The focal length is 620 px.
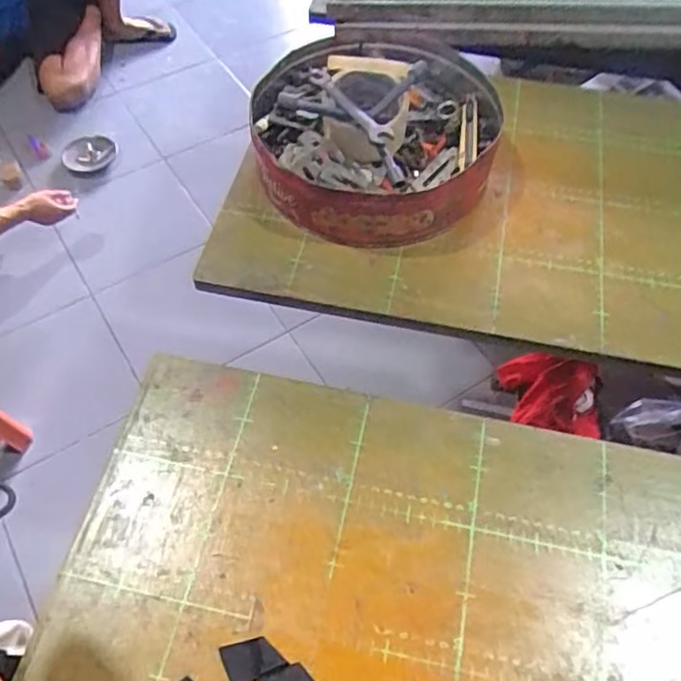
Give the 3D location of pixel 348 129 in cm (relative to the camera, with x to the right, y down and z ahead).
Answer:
(0.9, -21.9, 64.4)

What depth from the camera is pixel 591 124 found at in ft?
2.406

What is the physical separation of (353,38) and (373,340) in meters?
0.885

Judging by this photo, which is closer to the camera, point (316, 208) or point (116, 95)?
point (316, 208)

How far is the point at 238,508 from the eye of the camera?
19.65 inches

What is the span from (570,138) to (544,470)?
1.344ft

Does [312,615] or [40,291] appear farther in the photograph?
[40,291]

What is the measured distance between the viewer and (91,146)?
1872 millimetres

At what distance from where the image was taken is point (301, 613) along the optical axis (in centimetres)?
45.7

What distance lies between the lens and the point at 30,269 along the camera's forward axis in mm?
1705

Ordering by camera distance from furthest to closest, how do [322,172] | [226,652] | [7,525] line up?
[7,525], [322,172], [226,652]

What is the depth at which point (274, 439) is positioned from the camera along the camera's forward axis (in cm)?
52.8

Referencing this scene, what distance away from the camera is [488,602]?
0.464 meters

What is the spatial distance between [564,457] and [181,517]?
31.9 centimetres

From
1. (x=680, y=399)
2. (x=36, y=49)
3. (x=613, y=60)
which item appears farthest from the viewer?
(x=36, y=49)

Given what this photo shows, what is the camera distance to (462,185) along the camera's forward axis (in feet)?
2.011

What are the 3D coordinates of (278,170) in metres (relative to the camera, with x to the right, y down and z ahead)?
(-0.061, -0.167, 0.610)

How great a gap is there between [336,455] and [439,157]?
341 mm

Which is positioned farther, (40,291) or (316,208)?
(40,291)

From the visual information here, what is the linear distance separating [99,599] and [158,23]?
2289mm

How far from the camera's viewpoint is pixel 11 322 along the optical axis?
1628 mm

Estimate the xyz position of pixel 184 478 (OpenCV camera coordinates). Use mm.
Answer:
(-129, 114, 514)

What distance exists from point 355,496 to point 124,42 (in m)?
2.106
